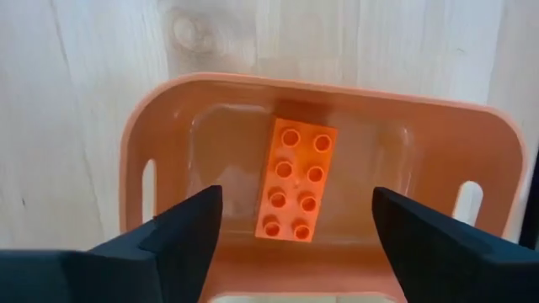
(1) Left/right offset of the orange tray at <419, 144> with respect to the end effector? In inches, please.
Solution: 3.1 in to the right
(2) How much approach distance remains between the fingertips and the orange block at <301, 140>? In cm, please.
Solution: 2.8 cm
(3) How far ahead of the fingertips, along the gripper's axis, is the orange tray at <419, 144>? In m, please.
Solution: 0.061 m
